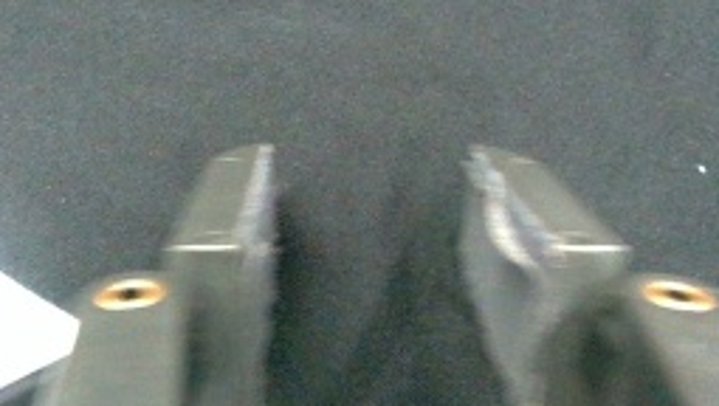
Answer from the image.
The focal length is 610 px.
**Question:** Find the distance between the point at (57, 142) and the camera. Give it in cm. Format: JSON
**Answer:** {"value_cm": 12.2}

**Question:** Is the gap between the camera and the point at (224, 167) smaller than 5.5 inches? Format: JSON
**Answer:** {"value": true}

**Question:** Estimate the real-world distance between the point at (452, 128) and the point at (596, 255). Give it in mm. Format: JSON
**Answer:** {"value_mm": 60}

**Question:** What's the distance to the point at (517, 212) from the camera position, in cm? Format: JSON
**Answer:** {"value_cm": 8.8}

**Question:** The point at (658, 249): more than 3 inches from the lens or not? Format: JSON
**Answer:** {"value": true}

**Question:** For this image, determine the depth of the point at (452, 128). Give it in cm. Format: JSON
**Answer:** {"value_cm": 13.1}

